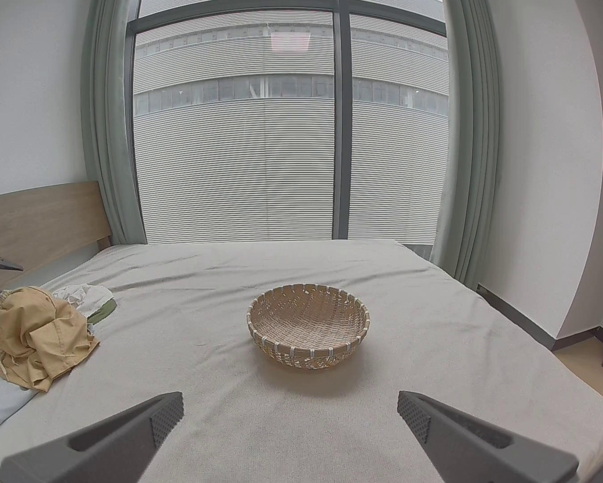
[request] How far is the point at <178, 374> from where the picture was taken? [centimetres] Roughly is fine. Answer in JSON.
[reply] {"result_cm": 39}
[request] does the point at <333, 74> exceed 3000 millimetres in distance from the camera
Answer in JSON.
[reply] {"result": false}
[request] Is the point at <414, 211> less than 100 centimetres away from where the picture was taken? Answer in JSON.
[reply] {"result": false}
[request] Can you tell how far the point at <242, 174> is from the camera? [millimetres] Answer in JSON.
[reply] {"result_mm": 1491}
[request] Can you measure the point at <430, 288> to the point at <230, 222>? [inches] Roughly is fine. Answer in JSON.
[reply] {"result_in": 49}
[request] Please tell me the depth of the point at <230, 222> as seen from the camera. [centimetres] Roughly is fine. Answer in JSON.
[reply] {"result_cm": 154}
